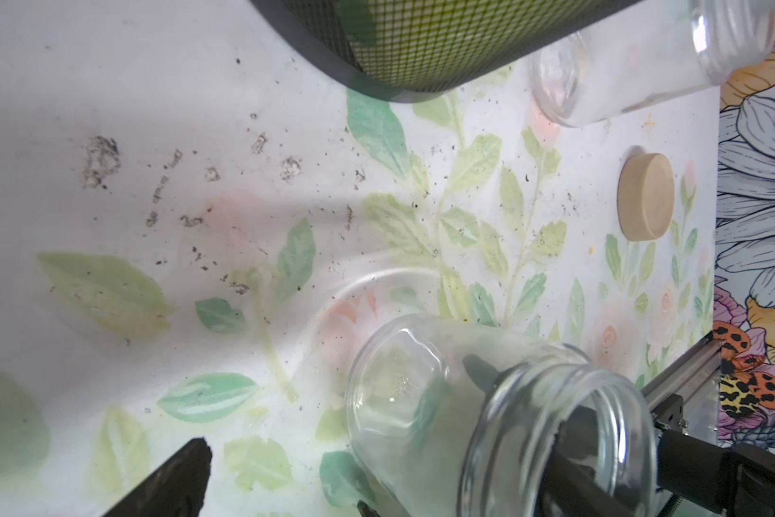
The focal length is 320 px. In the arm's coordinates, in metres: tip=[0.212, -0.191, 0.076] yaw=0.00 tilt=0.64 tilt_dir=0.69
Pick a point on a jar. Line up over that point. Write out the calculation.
Jar: pixel (670, 48)
Where the gripper would land: (298, 377)
Offset right in the image ≈ 0.193 m
Offset up in the image ≈ 0.161 m
Image right, in the arm's axes = (cos(yaw), sin(yaw)) = (cos(0.00), sin(0.00)) = (1.000, 0.000)
Image up, in the arm's axes = (-sin(yaw), cos(yaw)) = (0.000, 1.000)
Move = offset right × image right + offset up × image up = 0.193 × (1.000, 0.000) + 0.161 × (0.000, 1.000) = (0.193, 0.161) m
Goal = tip + move = (0.212, -0.191) + (0.193, 0.161) = (0.405, -0.030) m
Distance to move = √(0.193² + 0.161²) = 0.251 m
Lined up before the move (within 0.02 m)? 0.251 ≥ 0.02, so no
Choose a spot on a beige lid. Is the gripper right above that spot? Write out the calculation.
Beige lid: pixel (647, 177)
Where the gripper would land: (298, 377)
Offset right in the image ≈ 0.345 m
Offset up in the image ≈ 0.122 m
Image right, in the arm's axes = (cos(yaw), sin(yaw)) = (cos(0.00), sin(0.00)) = (1.000, 0.000)
Image up, in the arm's axes = (-sin(yaw), cos(yaw)) = (0.000, 1.000)
Move = offset right × image right + offset up × image up = 0.345 × (1.000, 0.000) + 0.122 × (0.000, 1.000) = (0.345, 0.122) m
Goal = tip + move = (0.212, -0.191) + (0.345, 0.122) = (0.557, -0.069) m
Distance to move = √(0.345² + 0.122²) = 0.366 m
Lined up (within 0.02 m)? 0.366 ≥ 0.02, so no
